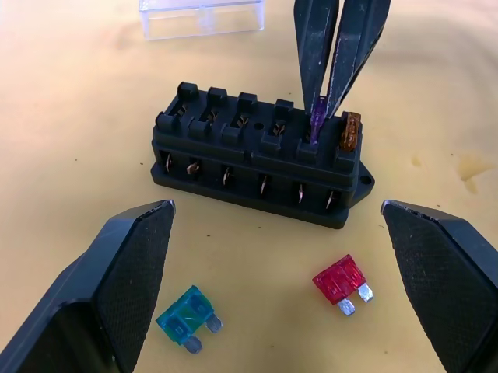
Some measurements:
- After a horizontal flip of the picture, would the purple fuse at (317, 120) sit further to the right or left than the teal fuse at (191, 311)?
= left
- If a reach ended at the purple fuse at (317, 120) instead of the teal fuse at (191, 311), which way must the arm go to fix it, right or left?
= left
